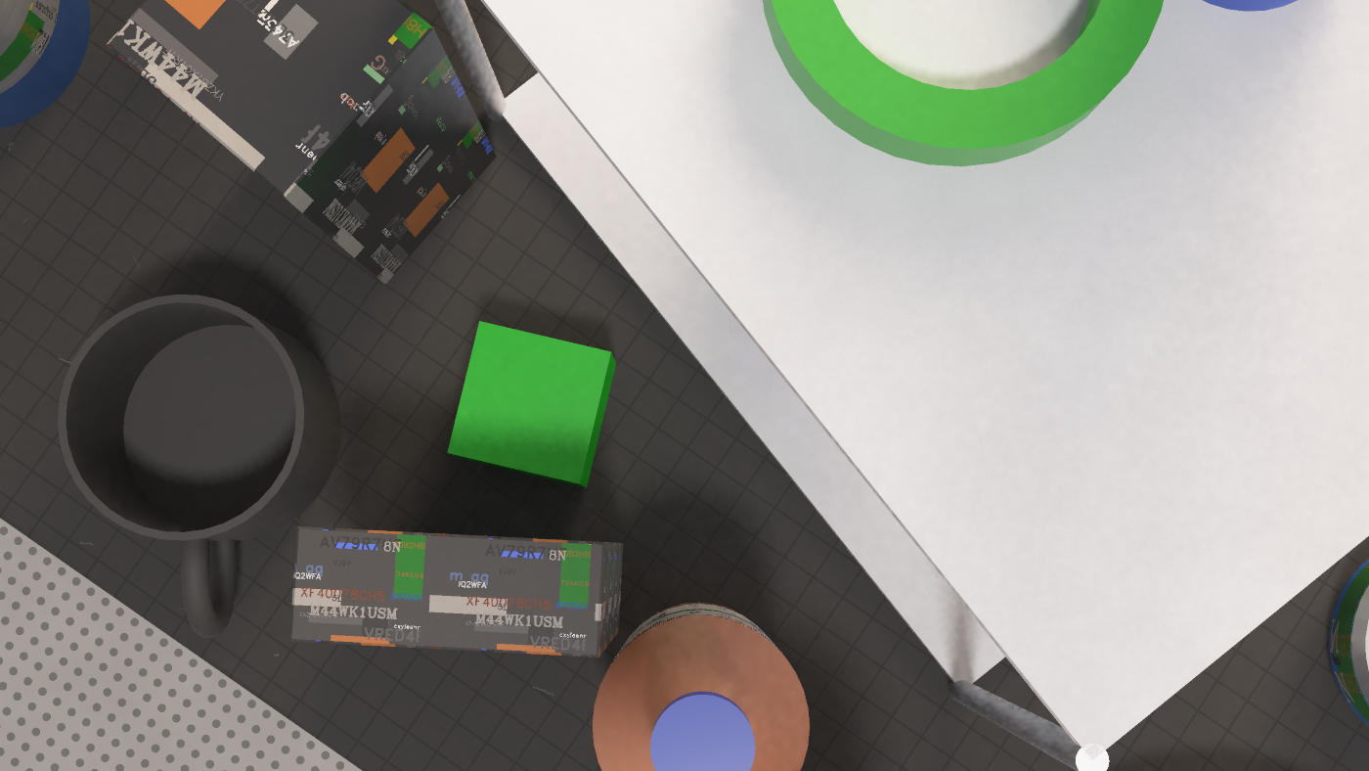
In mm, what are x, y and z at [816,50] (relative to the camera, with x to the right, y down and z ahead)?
(35, -88, 519)

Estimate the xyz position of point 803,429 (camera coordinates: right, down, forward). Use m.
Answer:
(0.047, 0.017, 0.786)

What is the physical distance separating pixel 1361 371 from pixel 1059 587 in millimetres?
102

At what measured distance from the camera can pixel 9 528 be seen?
1.43 m

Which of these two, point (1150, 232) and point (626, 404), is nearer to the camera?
point (1150, 232)

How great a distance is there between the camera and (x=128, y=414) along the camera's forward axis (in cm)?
79.0

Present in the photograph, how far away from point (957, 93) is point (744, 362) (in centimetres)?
28.2

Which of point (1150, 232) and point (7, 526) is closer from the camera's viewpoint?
point (1150, 232)

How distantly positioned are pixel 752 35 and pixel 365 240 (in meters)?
0.22

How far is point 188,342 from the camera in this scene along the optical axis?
0.79 meters

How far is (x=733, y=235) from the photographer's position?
0.54 metres

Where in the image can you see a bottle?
[700, 698]

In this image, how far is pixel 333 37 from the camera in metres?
0.60

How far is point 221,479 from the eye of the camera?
2.586ft

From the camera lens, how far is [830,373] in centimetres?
53.7

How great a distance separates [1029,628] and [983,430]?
2.16 inches

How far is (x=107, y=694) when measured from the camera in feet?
4.65

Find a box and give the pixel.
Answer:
(323, 109)

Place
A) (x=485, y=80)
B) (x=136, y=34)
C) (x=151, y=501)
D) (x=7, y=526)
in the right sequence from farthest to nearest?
(x=7, y=526) → (x=151, y=501) → (x=485, y=80) → (x=136, y=34)
